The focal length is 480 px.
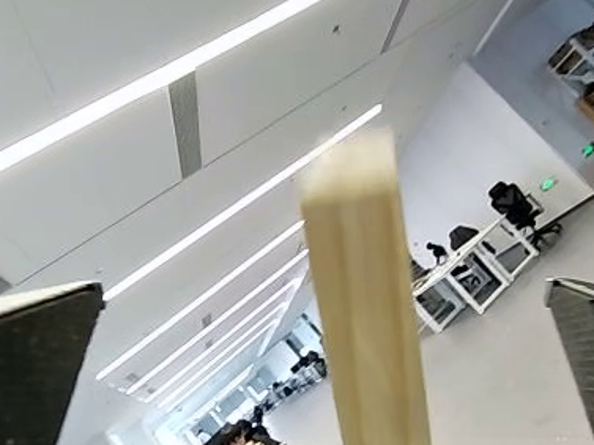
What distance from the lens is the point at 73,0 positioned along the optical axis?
2.016 m

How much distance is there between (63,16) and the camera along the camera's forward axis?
2037 mm

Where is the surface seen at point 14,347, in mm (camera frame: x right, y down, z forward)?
(-42, 19, 71)

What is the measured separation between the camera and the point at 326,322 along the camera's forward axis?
7.8 centimetres

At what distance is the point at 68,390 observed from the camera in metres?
0.083

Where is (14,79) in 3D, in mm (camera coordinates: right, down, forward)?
(-1159, -579, 2078)

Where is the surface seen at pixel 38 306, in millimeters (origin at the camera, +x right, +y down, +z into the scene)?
(-41, 13, 76)

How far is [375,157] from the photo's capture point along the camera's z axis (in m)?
0.103

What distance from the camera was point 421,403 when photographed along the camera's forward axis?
0.254ft

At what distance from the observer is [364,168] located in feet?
0.273

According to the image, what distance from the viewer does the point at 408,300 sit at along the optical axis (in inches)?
2.99

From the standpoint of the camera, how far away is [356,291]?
2.99 inches
